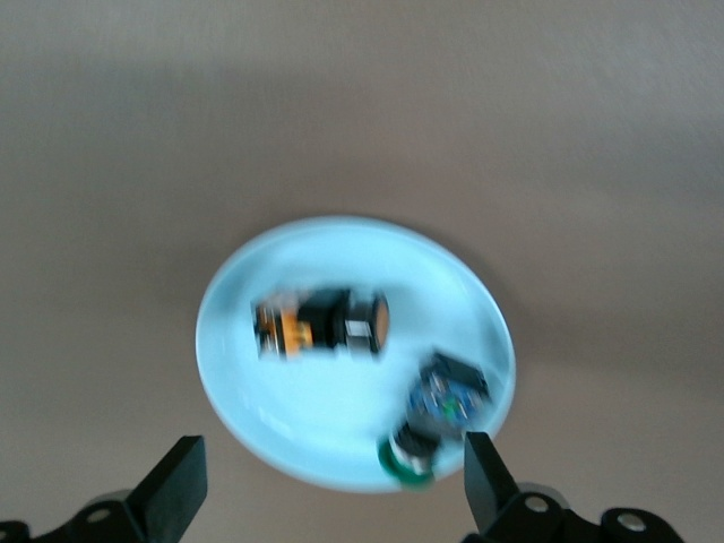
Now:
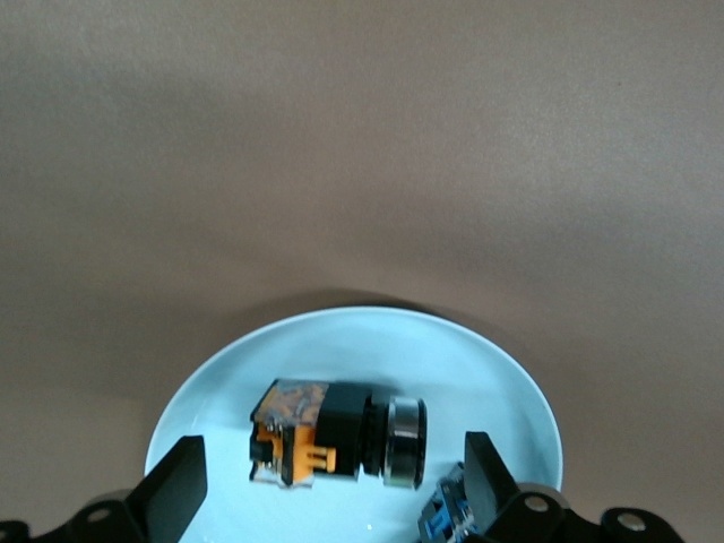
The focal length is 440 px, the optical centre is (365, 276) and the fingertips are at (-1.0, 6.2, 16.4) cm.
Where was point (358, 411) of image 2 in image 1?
[330, 302]
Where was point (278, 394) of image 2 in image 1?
[276, 293]
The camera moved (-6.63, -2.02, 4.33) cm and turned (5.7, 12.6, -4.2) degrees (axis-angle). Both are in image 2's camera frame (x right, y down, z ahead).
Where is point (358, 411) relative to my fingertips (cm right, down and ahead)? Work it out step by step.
Same point in image 1: (330, 302)
Lens distortion: small
Without the rotation = (330, 302) rotated by (-5.7, -12.6, 4.2) degrees = (225, 342)
Parallax in x = 225 - 358 = -133 px
Pixels from centre = 225 - 365 = -140 px
Depth = (focal length * move right - pixels from centre * move ahead) / parallax = (440 * (-6.63) - (-140) * 4.33) / (-133) = (-2917.2 - (-606.2)) / (-133) = -2311 / (-133) = 17.4 cm
Right of the camera = (x - centre x) * depth / focal length = (358 - 365) * 17.4 / 440 = -0.3 cm
Down from the camera = (y - centre y) * depth / focal length = (411 - 276) * 17.4 / 440 = 5.3 cm
Offset = (right, down, depth) - fingertips = (-0.3, 5.3, 17.4) - (-1.0, 6.2, 16.4) = (0.7, -0.9, 1.0) cm
Between the fingers? maybe
